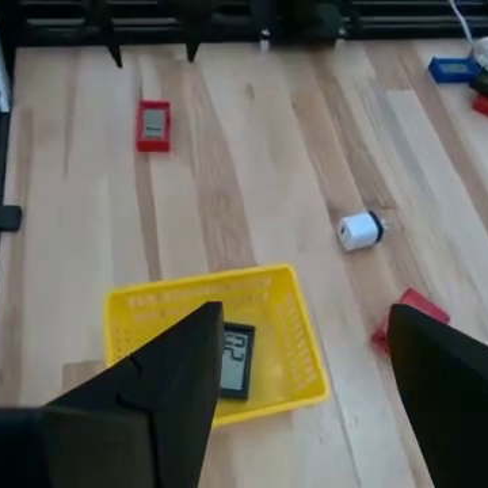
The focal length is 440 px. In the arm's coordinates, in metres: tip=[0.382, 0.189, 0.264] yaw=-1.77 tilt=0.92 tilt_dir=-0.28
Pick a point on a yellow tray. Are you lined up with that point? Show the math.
Yellow tray: pixel (298, 355)
Where the gripper would land if lowered straight down: (240, 457)
Gap right in the image ≈ 0.042 m
Gap up in the image ≈ 0.072 m
Image right, in the arm's axes = (cos(yaw), sin(yaw)) = (cos(-1.77), sin(-1.77)) = (-0.198, -0.980)
Image up, in the arm's axes = (-sin(yaw), cos(yaw)) = (0.980, -0.198)
Move = gap right × image right + gap up × image up = 0.042 × (-0.198, -0.980) + 0.072 × (0.980, -0.198) = (0.062, -0.055) m
New position = tip + move = (0.382, 0.189) + (0.062, -0.055) = (0.444, 0.134) m
Length of the move = √(0.062² + (-0.055)²) = 0.083 m
Lined up (within 0.02 m)? 0.083 ≥ 0.02, so no
